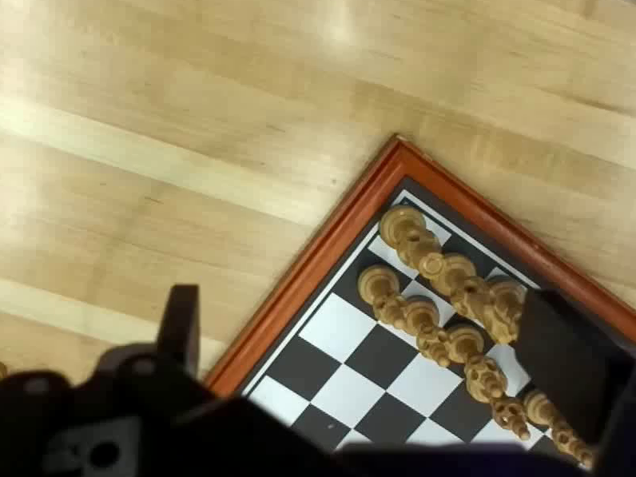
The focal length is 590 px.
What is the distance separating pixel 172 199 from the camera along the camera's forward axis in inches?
15.89

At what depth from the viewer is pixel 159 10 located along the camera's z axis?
0.371 metres

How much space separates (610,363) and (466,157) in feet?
0.977

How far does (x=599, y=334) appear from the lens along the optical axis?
0.138 meters

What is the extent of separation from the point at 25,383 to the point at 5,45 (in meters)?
0.345

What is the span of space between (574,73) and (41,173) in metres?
0.364

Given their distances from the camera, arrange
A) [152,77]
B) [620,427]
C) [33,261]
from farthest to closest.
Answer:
[33,261] > [152,77] > [620,427]

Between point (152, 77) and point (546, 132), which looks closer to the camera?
point (152, 77)

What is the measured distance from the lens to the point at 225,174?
0.402m

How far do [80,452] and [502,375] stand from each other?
0.339 m

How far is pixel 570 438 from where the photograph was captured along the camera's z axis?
1.304 ft

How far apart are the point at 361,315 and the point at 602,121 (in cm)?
20.7

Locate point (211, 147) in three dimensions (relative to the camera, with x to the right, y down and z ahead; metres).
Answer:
(-0.073, -0.062, 0.397)

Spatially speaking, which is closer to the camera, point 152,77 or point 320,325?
point 152,77

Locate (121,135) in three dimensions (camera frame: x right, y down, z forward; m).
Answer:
(-0.135, -0.071, 0.389)

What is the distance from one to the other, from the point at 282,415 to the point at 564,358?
325mm

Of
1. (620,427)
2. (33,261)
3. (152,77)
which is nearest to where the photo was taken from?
(620,427)

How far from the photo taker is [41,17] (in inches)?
14.37

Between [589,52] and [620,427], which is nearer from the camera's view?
[620,427]

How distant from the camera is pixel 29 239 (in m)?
0.403

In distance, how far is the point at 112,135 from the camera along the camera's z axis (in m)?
0.389

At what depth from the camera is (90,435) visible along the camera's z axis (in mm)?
104

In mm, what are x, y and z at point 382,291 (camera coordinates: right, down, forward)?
(42, 36, 400)
